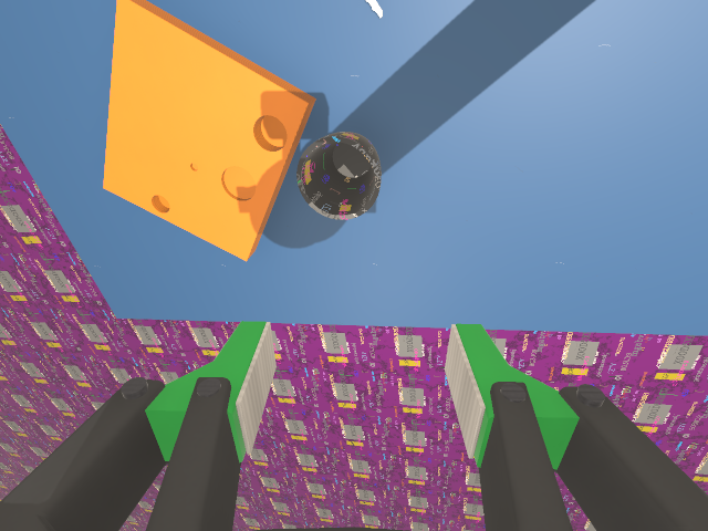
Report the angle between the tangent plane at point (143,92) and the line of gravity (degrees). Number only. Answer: 90
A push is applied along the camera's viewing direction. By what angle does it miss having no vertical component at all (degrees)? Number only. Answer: 56
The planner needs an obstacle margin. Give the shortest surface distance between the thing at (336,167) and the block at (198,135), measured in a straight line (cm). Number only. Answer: 2.5
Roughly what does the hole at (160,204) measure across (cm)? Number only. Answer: 2.2
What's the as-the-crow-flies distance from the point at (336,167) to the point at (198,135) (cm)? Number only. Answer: 14.3
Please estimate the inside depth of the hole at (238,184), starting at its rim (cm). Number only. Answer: 0.5
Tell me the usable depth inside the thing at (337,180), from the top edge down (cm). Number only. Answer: 6.9
